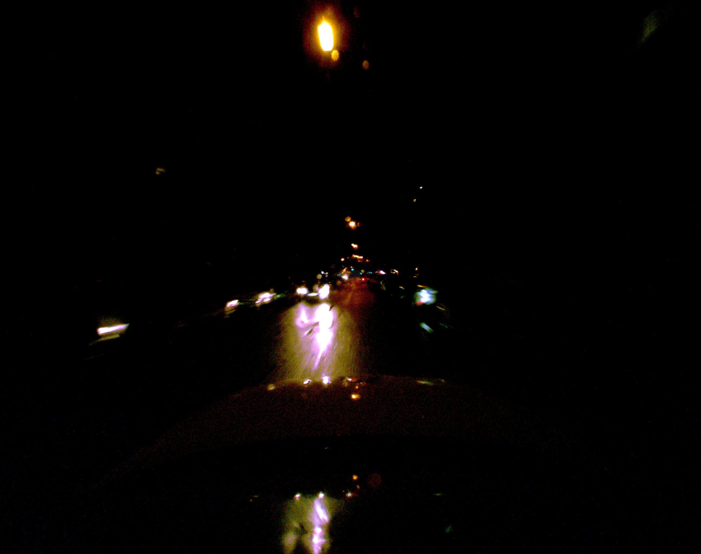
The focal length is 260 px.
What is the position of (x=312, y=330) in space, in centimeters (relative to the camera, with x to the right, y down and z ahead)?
(-122, 155, 750)

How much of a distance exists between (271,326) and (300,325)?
2.86ft

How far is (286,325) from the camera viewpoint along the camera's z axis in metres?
8.28

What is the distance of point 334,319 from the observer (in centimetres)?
956

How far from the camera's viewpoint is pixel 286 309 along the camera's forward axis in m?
12.3

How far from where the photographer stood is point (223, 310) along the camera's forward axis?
10066 mm

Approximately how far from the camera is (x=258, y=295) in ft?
44.1

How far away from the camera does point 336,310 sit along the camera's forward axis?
39.5ft

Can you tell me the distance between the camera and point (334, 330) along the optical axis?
7.38 metres

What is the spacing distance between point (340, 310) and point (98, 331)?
8.11m

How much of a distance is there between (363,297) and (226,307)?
35.2ft

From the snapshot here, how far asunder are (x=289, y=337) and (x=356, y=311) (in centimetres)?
513

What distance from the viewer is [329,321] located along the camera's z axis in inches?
357

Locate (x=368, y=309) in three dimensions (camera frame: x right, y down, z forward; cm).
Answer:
(63, 156, 1236)

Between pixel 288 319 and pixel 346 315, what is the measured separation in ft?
7.45

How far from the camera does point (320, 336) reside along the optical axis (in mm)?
6726

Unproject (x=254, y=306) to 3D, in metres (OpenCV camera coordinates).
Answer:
(-5.02, 1.55, 13.05)
